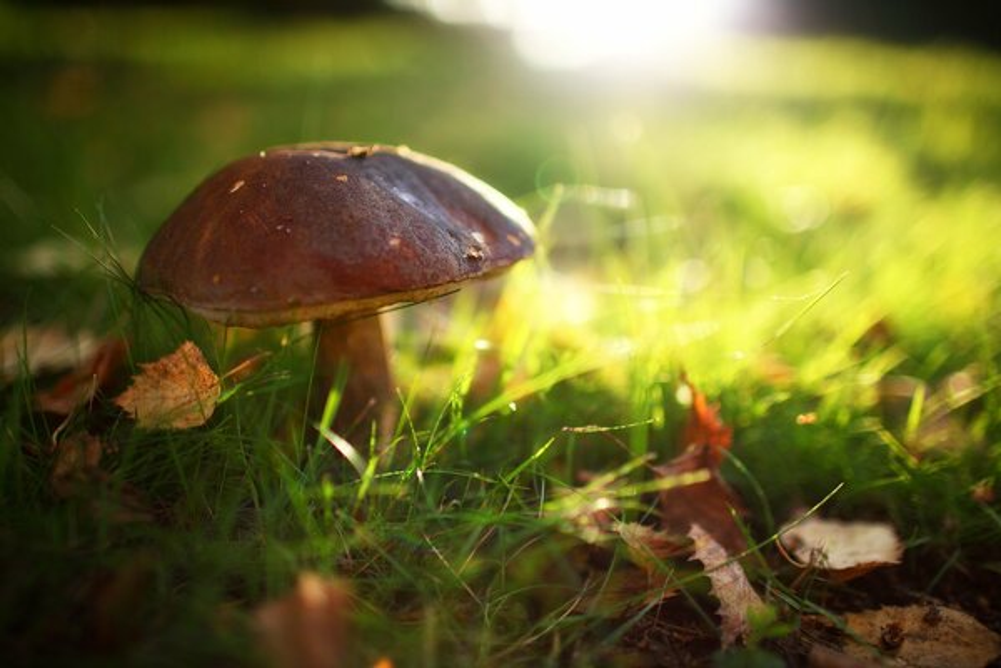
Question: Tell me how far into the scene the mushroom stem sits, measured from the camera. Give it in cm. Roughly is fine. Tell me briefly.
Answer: Approximately 32 cm.

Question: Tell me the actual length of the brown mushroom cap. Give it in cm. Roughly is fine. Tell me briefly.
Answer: 10 cm end to end.

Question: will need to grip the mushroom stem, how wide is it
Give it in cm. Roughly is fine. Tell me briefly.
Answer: About 2 cm across.

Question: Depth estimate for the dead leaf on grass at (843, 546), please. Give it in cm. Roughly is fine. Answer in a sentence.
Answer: That's 28 cm.

